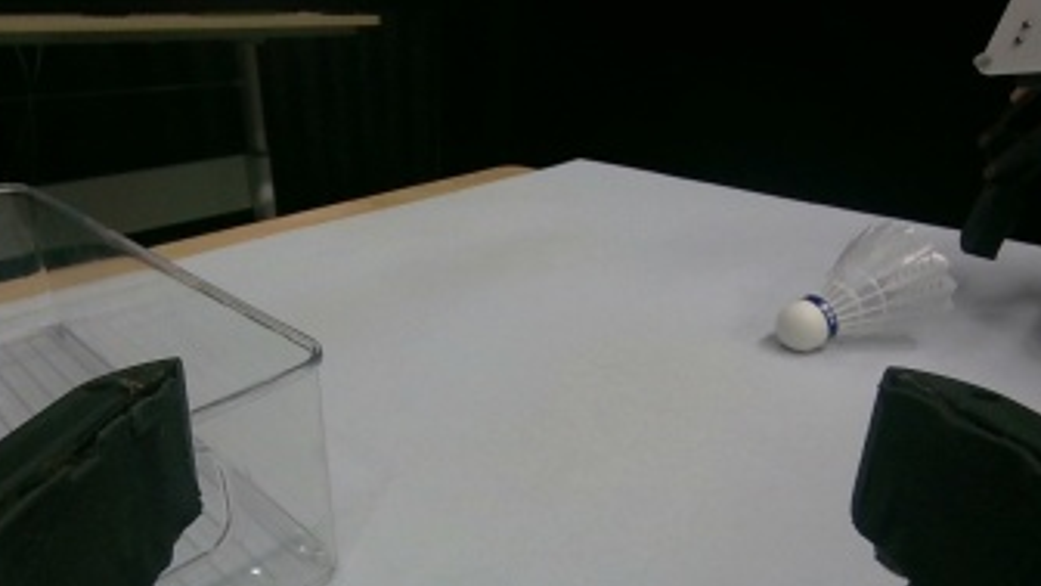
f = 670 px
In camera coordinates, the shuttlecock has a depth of 349 millimeters.
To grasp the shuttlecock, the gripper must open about 50 millimeters.
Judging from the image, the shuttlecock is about 91 millimeters long.
